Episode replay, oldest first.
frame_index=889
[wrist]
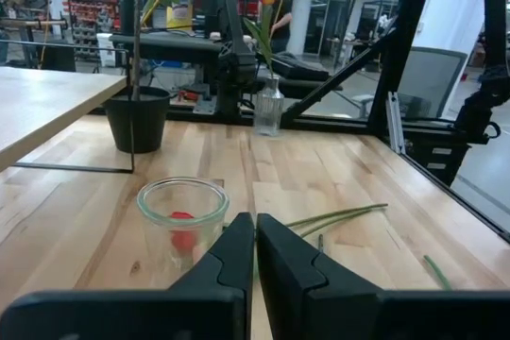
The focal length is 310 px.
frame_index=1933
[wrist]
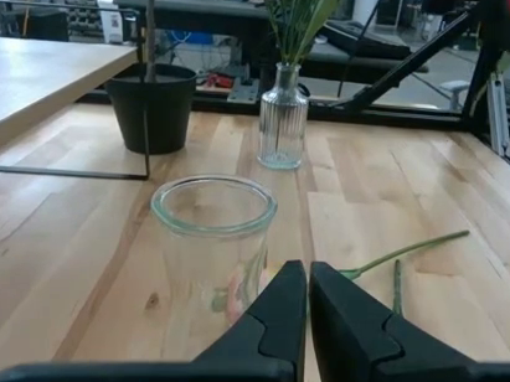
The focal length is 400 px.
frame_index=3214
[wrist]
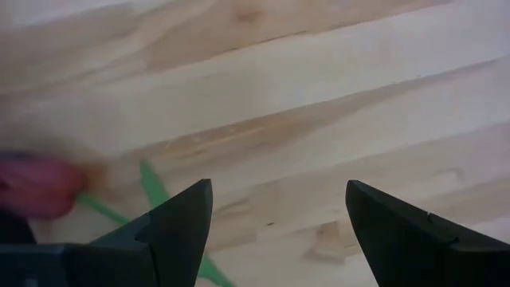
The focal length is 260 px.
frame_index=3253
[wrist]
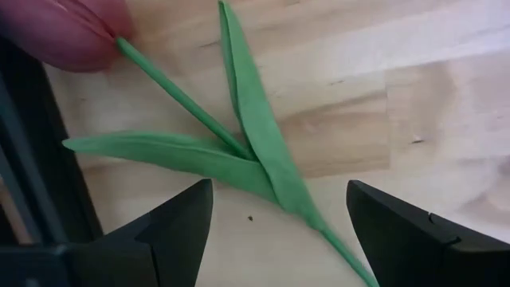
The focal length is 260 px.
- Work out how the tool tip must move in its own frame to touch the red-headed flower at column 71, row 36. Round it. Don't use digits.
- left seven centimetres, up six centimetres and back zero centimetres
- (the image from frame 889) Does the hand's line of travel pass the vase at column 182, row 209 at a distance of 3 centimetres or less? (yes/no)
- no
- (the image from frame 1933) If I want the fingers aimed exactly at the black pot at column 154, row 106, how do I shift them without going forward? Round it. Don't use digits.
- left sixteen centimetres and up one centimetre
